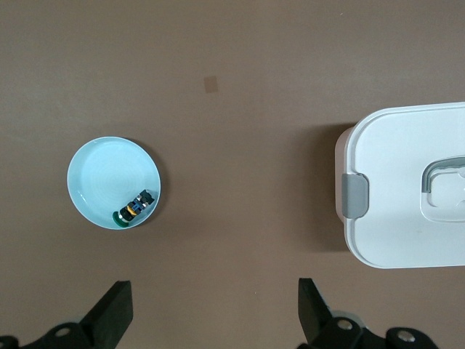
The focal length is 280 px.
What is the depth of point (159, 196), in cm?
54.4
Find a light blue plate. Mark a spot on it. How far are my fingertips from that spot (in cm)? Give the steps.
Where the fingertips would meet: at (217, 284), depth ≈ 16.4 cm
Light blue plate: at (110, 170), depth ≈ 56.4 cm
Ahead = object depth - fingertip depth = 56.4 - 16.4 = 40.0 cm
Right of the fingertips ≈ -23.9 cm
Down from the fingertips ≈ -7.7 cm
Straight-line distance = sqrt(ahead^2 + right^2 + down^2) = sqrt(40.0^2 + (-23.9)^2 + (-7.7)^2) = 47.2 cm
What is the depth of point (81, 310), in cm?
62.0
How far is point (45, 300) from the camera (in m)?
0.619
